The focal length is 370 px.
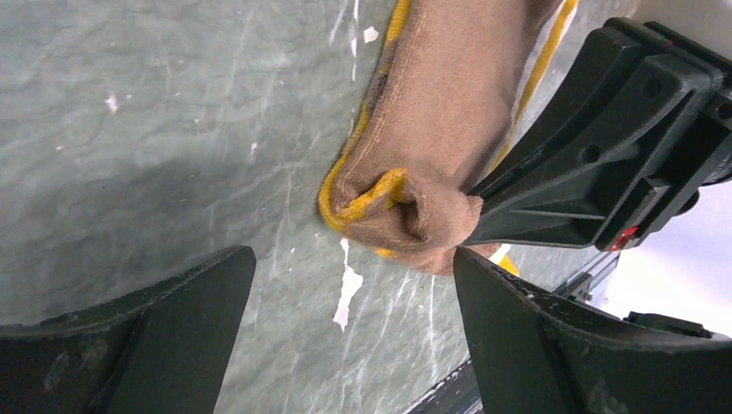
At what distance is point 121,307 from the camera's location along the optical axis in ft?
0.276

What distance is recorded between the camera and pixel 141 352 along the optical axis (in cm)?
7.8

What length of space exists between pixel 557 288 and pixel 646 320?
0.095m

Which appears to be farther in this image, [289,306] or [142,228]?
[289,306]

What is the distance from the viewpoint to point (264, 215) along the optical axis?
6.04 inches

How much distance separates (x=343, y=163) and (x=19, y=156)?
109mm

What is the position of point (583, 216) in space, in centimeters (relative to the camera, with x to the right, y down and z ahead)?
(11.1, 0.4, 18.8)

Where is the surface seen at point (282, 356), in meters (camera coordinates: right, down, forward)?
(-0.040, 0.072, 0.182)

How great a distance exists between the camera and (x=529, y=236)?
0.205 metres

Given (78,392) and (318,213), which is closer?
(78,392)

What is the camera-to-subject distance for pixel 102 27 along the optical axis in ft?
0.334

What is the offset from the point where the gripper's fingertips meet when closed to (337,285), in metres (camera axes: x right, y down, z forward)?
(-0.008, 0.022, 0.046)

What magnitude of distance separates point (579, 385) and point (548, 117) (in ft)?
0.505

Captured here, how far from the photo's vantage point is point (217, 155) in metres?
0.133

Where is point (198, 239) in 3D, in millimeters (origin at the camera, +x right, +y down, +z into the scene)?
(-61, 11, 137)

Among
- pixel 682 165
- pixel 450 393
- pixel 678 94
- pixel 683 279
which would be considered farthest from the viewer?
pixel 683 279

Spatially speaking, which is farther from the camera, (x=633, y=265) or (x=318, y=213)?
(x=633, y=265)

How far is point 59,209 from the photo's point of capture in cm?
10.6

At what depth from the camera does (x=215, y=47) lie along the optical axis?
0.403 feet

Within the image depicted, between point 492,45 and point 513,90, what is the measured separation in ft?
0.129

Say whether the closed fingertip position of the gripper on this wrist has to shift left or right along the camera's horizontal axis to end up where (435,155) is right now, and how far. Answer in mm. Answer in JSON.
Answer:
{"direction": "right", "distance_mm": 43}

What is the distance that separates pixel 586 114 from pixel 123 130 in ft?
0.615

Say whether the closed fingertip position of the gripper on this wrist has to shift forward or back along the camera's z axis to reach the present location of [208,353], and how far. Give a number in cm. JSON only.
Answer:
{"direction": "back", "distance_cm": 3.8}

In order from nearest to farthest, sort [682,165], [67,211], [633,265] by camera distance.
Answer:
[67,211] → [682,165] → [633,265]

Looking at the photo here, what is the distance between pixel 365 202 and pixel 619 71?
0.409ft

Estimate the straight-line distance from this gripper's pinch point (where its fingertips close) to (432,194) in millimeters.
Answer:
46

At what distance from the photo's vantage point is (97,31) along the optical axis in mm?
101
